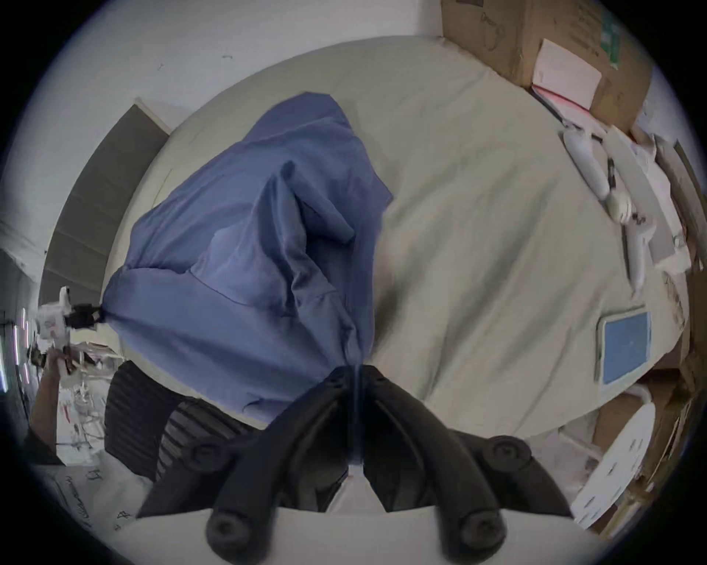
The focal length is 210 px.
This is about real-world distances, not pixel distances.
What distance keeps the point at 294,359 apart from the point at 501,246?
0.205 meters

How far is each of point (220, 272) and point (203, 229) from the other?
0.275ft

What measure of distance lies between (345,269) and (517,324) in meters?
0.156

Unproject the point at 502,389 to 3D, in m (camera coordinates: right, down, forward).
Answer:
(0.119, 0.086, 0.126)

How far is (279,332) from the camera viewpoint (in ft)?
0.554

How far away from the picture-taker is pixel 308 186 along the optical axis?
183mm

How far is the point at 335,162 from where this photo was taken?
20.4 centimetres

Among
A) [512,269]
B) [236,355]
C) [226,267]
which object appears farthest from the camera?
[226,267]

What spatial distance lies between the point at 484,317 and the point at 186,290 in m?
0.330

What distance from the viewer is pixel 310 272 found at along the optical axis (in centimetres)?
16.8

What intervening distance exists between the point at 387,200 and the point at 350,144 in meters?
0.093

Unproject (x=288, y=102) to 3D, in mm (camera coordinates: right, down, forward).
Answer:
(-120, -333, 280)

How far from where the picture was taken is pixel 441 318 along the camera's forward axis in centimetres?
15.4

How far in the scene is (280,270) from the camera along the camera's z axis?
0.180 m

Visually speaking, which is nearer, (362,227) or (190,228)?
(362,227)

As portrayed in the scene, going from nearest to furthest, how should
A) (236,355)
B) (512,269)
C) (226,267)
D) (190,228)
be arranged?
1. (512,269)
2. (236,355)
3. (226,267)
4. (190,228)

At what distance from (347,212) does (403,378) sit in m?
0.151

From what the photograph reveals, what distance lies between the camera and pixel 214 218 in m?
0.223

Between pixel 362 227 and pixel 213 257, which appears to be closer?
pixel 362 227

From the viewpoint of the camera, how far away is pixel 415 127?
0.218 metres

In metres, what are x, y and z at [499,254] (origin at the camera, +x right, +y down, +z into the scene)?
(0.130, -0.025, 0.156)

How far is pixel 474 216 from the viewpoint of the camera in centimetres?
17.0
